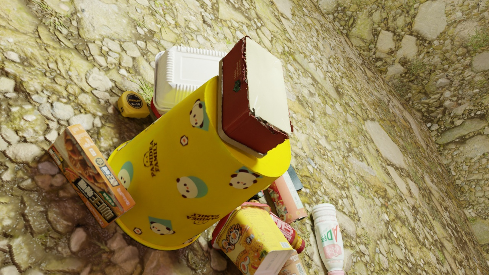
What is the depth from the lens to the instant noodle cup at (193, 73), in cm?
69.0
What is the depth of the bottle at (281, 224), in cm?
80.9
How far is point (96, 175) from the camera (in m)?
0.530
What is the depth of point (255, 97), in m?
0.465
